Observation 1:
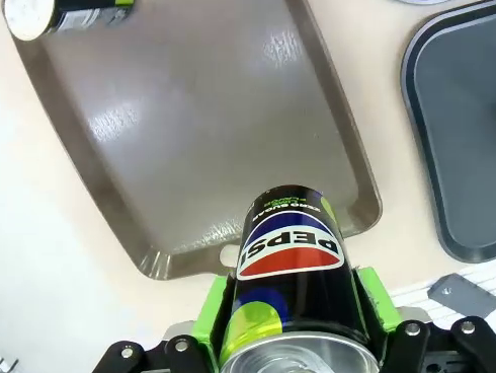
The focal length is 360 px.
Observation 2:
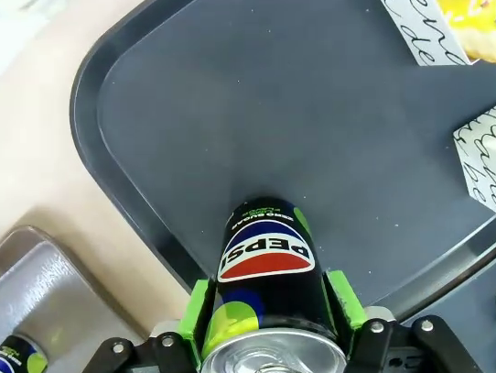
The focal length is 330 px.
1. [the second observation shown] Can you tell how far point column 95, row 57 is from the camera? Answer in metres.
Approximately 0.168 meters.
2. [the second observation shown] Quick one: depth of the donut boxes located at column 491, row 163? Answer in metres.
Estimated at 0.150 meters.
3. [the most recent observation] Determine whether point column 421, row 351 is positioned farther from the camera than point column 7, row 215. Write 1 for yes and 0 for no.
0
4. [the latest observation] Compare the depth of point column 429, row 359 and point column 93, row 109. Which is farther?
I think point column 93, row 109.
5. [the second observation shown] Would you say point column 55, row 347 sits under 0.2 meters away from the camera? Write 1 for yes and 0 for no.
0
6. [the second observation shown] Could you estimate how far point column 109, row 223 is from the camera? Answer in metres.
It's roughly 0.208 meters from the lens.
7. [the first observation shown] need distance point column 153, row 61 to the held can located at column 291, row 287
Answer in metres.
Just about 0.285 meters.
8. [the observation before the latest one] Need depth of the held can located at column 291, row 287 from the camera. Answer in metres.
Somewhere near 0.107 meters.
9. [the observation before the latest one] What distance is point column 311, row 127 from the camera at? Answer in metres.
I'd estimate 0.328 meters.
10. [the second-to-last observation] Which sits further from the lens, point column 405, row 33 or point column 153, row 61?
Point column 153, row 61 is the farther one.
